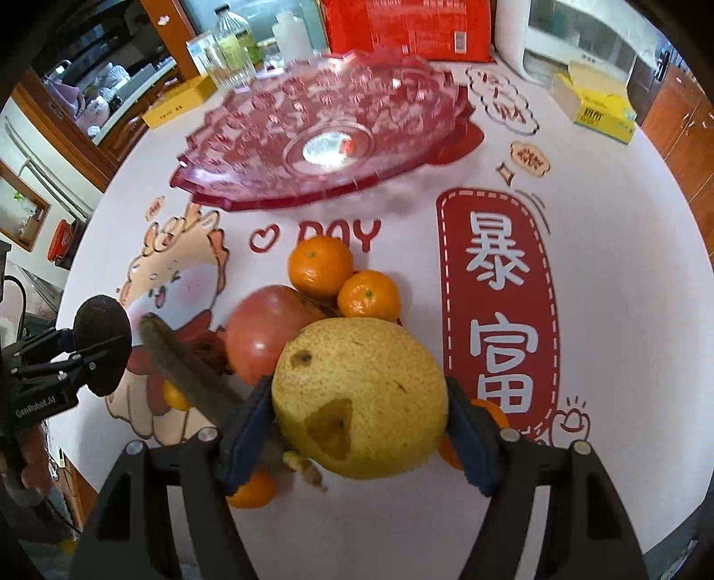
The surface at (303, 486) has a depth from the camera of 159mm.
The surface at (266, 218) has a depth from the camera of 234mm.
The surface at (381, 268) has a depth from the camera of 202mm.
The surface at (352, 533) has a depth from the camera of 143mm.
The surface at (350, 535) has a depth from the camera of 143mm.
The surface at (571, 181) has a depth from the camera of 206mm.
